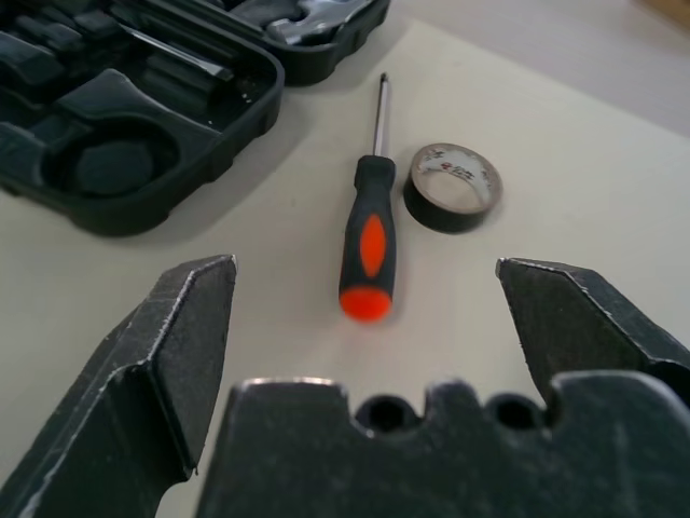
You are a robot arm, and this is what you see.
Q: Which of the surface at (392, 33) and the loose screwdriver @ (369, 232) is at the front, depth-wise?
A: loose screwdriver @ (369, 232)
Q: Which of the surface at (253, 401) and the tape roll @ (455, 186) is at the front, depth-wise?
A: surface at (253, 401)
Q: Which of the surface at (154, 436) and the surface at (394, 27) is at the front, depth-wise?
A: surface at (154, 436)
Q: Which of the surface at (102, 160) and the surface at (342, 121) is at the front, depth-wise?
A: surface at (102, 160)
